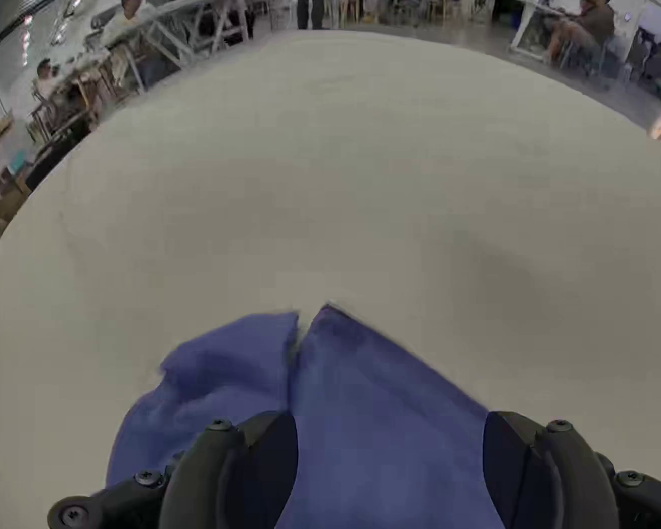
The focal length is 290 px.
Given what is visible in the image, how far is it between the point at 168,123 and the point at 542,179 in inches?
23.01

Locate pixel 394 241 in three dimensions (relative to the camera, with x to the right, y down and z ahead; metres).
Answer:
(0.049, -0.018, 0.217)

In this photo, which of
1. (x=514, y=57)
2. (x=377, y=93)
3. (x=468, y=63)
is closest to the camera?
(x=377, y=93)

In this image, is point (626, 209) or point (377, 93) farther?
point (377, 93)

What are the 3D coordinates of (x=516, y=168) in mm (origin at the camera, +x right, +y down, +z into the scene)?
(200, -113, 260)

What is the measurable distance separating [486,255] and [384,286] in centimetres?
8.7

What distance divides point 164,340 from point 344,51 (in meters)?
0.69

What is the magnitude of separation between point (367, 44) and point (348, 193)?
630 millimetres

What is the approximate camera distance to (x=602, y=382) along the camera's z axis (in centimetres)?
12.4

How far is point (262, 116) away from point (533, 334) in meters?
0.42

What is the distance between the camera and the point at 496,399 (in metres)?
0.14

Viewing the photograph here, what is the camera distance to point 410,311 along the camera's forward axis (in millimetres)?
182

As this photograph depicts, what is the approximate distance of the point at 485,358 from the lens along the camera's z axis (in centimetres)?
15.6

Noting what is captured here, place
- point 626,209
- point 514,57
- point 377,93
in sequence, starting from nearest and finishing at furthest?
point 626,209 → point 377,93 → point 514,57

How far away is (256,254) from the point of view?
8.97 inches

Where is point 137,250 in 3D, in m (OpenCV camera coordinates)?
(-0.199, -0.018, 0.256)

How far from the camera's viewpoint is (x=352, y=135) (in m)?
0.32

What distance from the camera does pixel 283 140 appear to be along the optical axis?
12.88 inches

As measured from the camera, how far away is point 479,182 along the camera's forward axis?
9.82 inches

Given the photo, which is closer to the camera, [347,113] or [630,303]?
[630,303]

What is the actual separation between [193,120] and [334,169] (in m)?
0.31

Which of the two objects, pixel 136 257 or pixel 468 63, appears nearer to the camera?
pixel 136 257

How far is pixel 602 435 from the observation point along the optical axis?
104 mm
